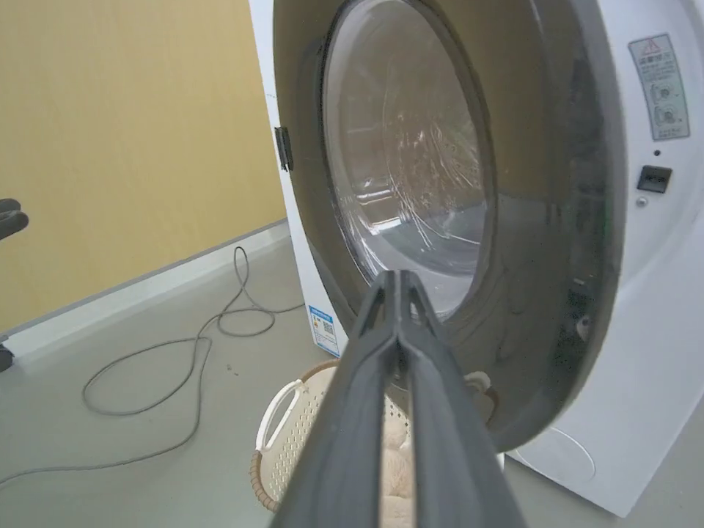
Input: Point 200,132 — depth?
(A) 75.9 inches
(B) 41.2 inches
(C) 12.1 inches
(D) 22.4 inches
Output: (B)
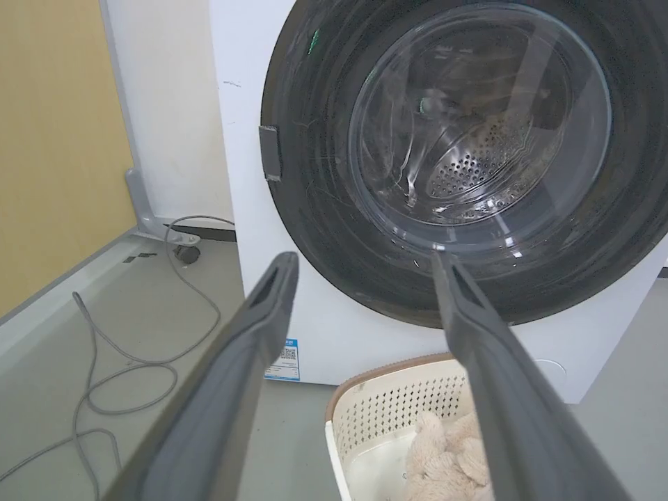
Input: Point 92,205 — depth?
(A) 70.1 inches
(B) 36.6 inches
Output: (B)
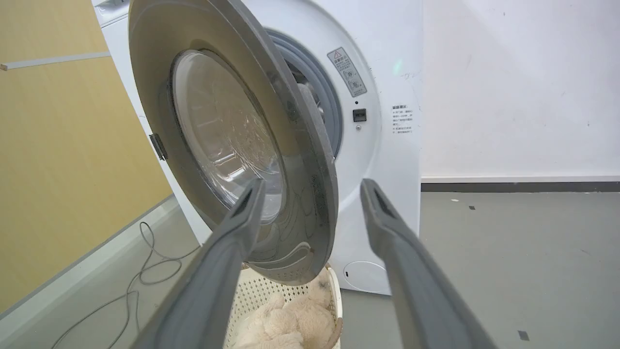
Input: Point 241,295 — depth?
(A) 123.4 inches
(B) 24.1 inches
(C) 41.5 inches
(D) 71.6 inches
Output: (B)
